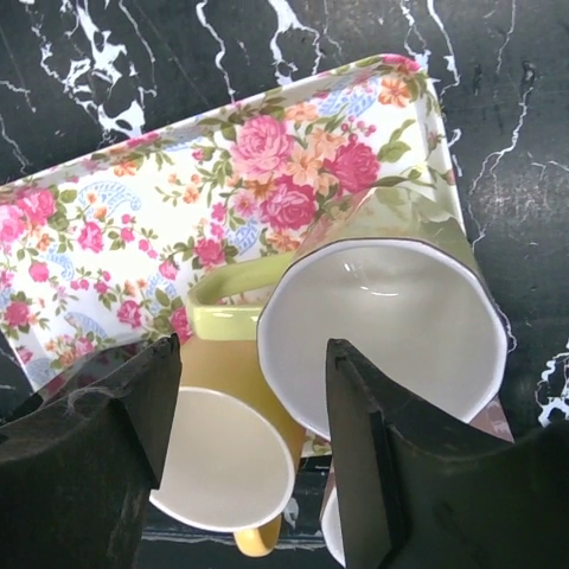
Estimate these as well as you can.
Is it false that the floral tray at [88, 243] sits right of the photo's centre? Yes
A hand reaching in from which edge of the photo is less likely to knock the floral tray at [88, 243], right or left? Right
